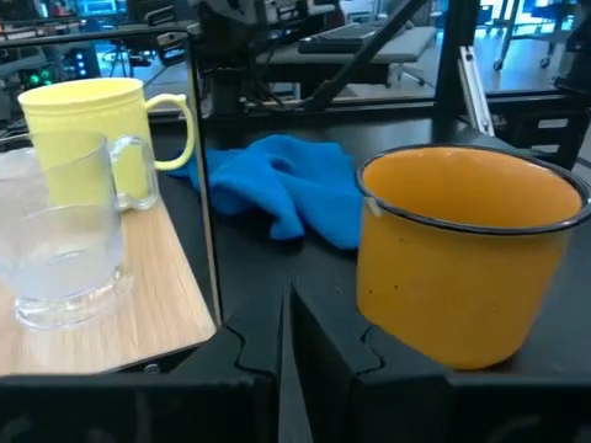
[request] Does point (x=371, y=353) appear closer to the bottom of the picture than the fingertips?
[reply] yes
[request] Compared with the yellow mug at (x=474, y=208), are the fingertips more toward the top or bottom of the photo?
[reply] bottom
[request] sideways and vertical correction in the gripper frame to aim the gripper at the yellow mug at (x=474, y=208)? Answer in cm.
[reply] right by 13.2, then down by 2.1
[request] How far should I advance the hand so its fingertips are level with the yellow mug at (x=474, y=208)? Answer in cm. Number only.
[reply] 14.4
